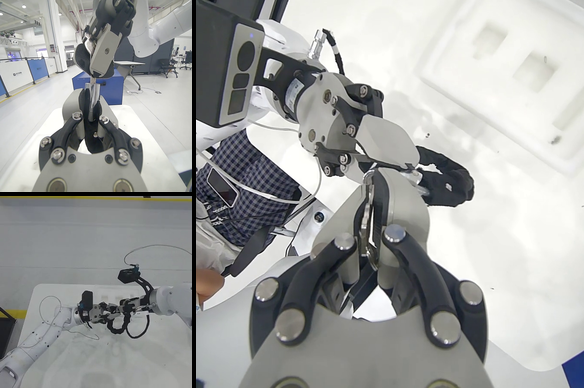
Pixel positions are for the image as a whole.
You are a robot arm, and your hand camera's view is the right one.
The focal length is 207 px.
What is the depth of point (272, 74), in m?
0.206
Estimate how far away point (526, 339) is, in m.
0.422
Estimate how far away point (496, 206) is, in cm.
40.1
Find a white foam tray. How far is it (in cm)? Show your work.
Position in the image: (537, 80)
Edge pixels: (497, 129), (579, 7)
Apparent size = √((579 − 497)² + (129 − 7)²) = 147 px
True size ≈ 21.8 cm
Depth = focal length × true size / apparent size = 207 × 21.8 / 147 = 30.7 cm
